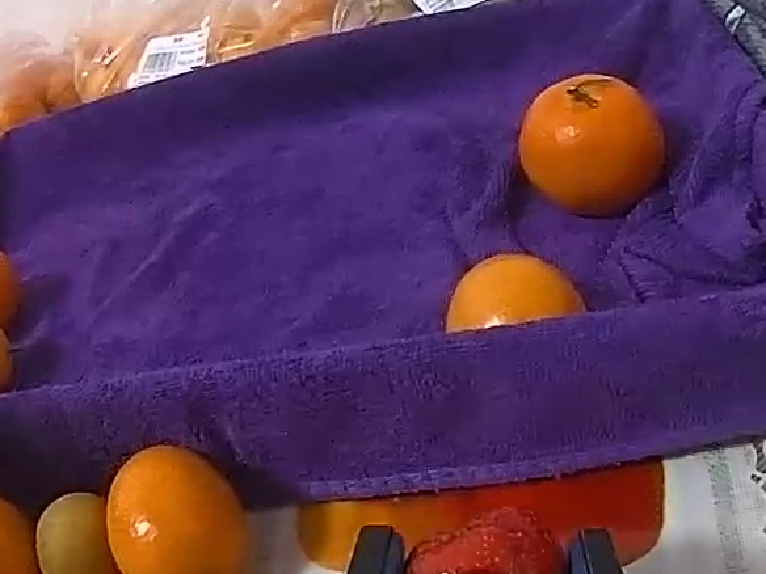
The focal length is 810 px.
1. Nudge the dull yellow-green round fruit @ column 71, row 530 a little leftward in the picture: are the smooth orange @ column 588, row 139 and the dull yellow-green round fruit @ column 71, row 530 then closer together or further apart?
further apart
2. In an unaltered print of this photo, which half, left or right, should you tell a friend to check for the smooth orange @ column 588, row 139?
right
